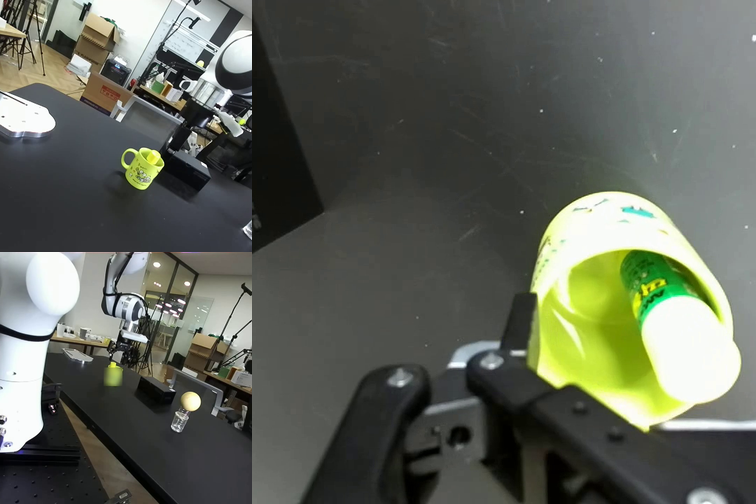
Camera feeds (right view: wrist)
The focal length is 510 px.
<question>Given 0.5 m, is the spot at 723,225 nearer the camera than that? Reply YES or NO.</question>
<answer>YES.</answer>
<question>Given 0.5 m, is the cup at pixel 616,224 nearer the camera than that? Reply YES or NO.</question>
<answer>YES.</answer>
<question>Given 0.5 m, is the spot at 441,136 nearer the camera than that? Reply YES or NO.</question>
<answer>YES.</answer>
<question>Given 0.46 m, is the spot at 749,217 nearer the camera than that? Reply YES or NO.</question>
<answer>YES.</answer>
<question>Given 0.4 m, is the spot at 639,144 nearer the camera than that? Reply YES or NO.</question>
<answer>YES.</answer>
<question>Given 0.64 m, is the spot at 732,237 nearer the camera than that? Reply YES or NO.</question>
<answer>YES.</answer>
